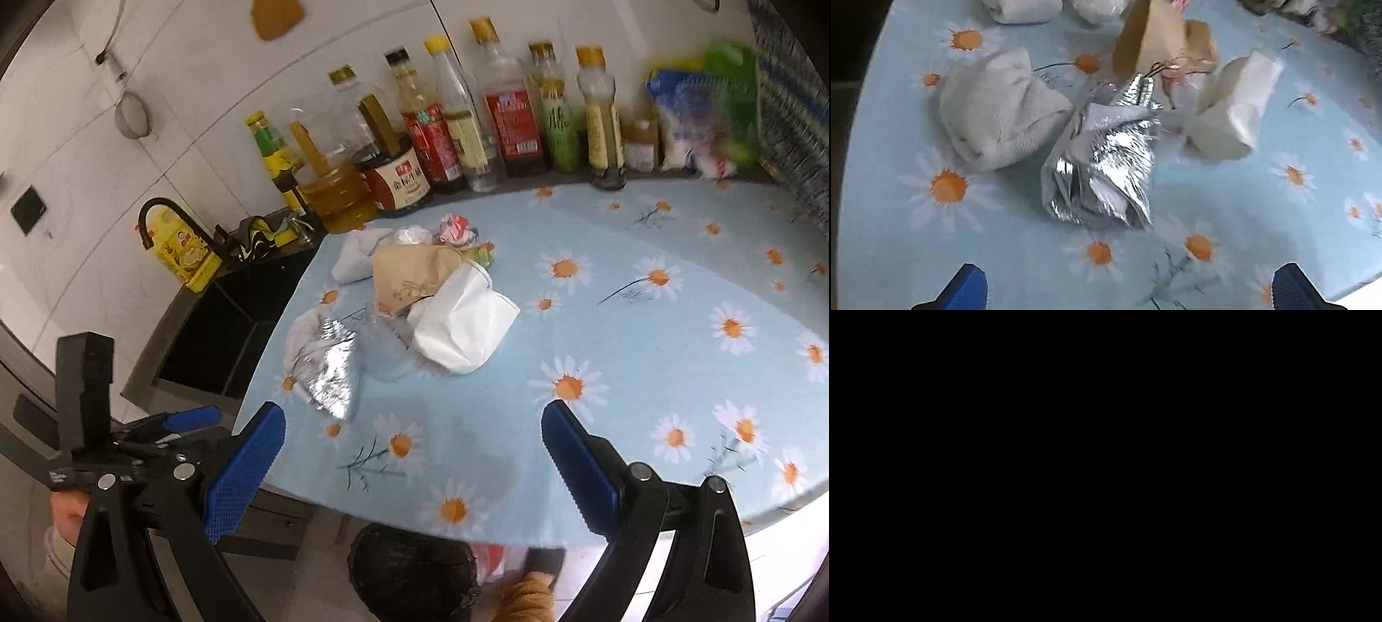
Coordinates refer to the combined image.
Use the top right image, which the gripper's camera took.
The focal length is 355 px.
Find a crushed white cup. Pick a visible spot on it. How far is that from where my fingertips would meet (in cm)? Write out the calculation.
Where the fingertips would meet: pixel (1132, 262), depth ≈ 13.1 cm
Crushed white cup: pixel (1238, 111), depth ≈ 25.0 cm
Ahead = object depth - fingertip depth = 25.0 - 13.1 = 11.9 cm
Right of the fingertips ≈ 7.7 cm
Down from the fingertips ≈ -7.8 cm
Distance = sqrt(ahead^2 + right^2 + down^2) = sqrt(11.9^2 + 7.7^2 + (-7.8)^2) = 16.2 cm
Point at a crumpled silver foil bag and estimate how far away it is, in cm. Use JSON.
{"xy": [1103, 160], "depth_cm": 18.3}
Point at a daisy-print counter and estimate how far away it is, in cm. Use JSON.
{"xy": [1029, 291], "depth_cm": 19.0}
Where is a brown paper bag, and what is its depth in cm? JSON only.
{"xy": [1152, 37], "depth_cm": 24.4}
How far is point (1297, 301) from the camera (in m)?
0.09
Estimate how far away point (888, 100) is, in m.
0.20
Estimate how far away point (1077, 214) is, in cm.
20.7
